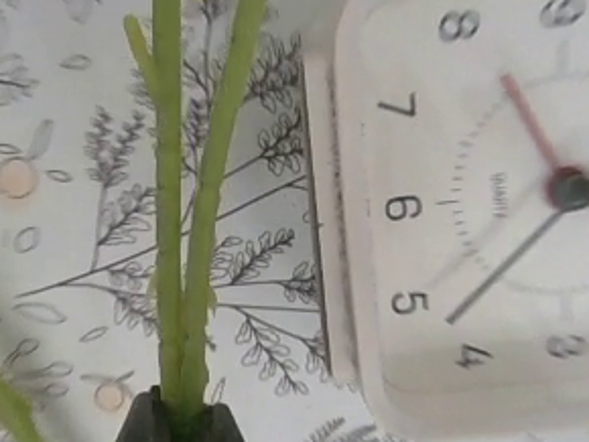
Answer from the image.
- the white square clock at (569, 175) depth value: 14.8 cm
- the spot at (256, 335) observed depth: 18.2 cm
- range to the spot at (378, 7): 14.1 cm
